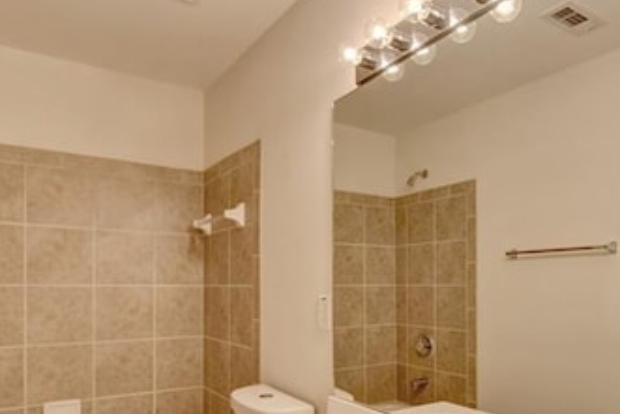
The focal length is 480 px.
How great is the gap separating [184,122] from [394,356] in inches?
79.1

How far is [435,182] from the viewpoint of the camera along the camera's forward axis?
1.33m

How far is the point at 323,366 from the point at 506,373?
737mm

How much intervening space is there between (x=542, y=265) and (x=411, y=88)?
667 millimetres

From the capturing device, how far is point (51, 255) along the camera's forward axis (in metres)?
2.48

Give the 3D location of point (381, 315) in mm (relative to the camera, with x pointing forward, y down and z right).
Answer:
(1501, 356, 234)

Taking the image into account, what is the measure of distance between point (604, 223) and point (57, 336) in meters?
2.46

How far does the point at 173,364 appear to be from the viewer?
8.68ft

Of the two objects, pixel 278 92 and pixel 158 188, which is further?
pixel 158 188

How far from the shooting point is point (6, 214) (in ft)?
7.93

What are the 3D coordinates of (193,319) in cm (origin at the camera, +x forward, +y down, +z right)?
(274, 66, -66)

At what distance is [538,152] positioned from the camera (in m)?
1.07

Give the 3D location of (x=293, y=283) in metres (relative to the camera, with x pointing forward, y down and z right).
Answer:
(1.88, 0.31, -0.06)

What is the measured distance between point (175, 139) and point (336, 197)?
1500 millimetres

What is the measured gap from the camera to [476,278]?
46.9 inches

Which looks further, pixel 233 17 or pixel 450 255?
pixel 233 17

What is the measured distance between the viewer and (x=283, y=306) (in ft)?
6.34

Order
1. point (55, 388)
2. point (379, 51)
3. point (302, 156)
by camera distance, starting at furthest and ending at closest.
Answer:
point (55, 388) > point (302, 156) > point (379, 51)

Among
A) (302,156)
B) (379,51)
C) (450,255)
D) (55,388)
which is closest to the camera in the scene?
(450,255)

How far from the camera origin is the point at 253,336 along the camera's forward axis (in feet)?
7.04

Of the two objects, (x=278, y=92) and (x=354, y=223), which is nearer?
(x=354, y=223)

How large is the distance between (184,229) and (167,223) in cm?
10

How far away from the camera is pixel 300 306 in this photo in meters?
1.82
